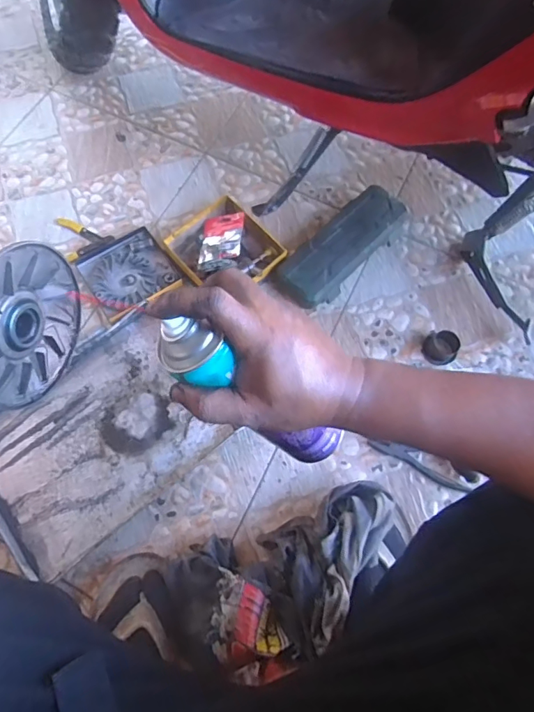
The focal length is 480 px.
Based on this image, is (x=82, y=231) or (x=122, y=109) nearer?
(x=82, y=231)

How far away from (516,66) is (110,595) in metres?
0.862

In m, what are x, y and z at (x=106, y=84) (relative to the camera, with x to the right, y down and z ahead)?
(-0.375, -0.632, 1.052)

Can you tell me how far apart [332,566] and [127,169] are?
0.831m

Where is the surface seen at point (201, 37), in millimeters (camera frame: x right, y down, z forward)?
(-102, -490, 700)

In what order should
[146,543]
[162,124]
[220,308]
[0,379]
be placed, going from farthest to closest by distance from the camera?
[162,124] → [146,543] → [0,379] → [220,308]

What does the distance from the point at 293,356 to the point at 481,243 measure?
2.423 feet

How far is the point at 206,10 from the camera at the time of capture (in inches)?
27.90

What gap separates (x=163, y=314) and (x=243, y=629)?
0.496m

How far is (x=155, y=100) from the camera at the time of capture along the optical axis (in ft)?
3.413

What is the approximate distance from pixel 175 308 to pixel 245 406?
78 millimetres

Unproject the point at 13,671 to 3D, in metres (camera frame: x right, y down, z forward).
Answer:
(-0.161, 0.199, 0.302)

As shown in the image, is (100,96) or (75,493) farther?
(100,96)

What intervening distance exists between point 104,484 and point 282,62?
71.1 cm

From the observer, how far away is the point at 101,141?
989 millimetres

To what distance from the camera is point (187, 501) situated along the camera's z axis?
0.752 meters

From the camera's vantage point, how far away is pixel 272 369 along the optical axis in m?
0.307

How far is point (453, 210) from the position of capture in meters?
1.003

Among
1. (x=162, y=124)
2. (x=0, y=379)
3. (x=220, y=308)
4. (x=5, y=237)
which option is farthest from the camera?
(x=162, y=124)

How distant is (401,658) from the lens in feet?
1.166

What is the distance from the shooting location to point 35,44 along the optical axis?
1084mm

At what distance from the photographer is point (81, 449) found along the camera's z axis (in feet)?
2.526

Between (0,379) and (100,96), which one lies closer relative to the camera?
(0,379)
